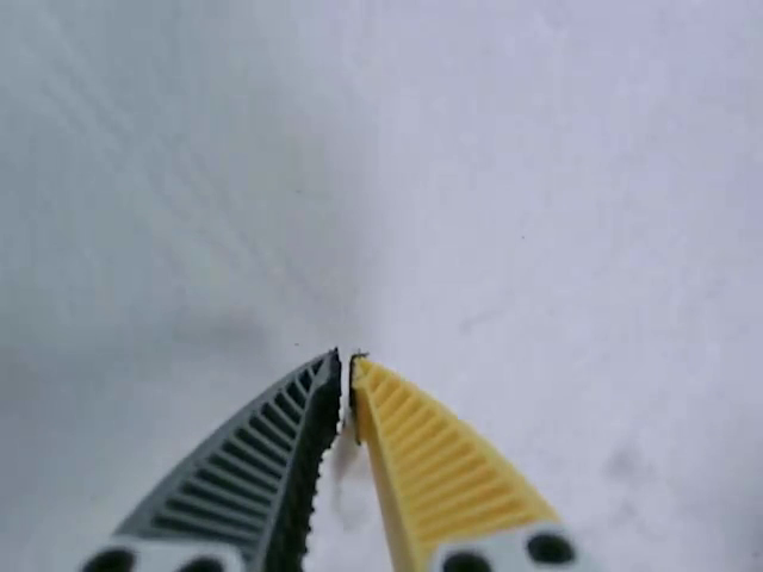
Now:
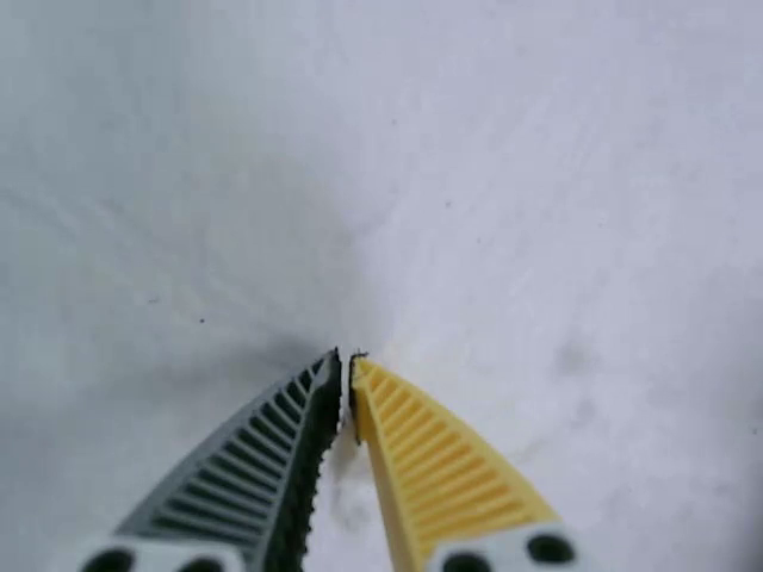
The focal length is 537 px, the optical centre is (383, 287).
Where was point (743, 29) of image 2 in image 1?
out of view
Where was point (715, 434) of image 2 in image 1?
[734, 547]
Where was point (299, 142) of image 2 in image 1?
[444, 224]
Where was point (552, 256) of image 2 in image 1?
[631, 366]
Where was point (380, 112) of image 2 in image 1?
[514, 214]
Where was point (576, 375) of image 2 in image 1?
[632, 474]
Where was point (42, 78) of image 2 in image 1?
[244, 121]
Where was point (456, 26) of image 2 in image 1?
[588, 158]
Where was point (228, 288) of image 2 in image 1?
[358, 335]
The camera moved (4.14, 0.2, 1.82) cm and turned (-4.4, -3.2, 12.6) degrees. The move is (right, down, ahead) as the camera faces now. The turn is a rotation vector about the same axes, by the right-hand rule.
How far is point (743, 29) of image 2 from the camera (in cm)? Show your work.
Match in image 1: out of view, so can't triangulate
Depth by eye ≈ 14.8 cm
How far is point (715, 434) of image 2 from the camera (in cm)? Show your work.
Match in image 1: (734, 547)
Lens distortion: small
Without the rotation = (734, 547) rotated by (4.4, 3.2, -12.6) degrees = (813, 422)
Parallax in x = 813 − 715 = 98 px
Pixels from centre = 813 − 383 = 430 px
Depth = (focal length × move right − pixels from centre × move ahead) / parallax = (537 × 4.14 − 430 × 1.82) / 98 = (2223.18 − 782.6) / 98 = 1440.58 / 98 = 14.7 cm
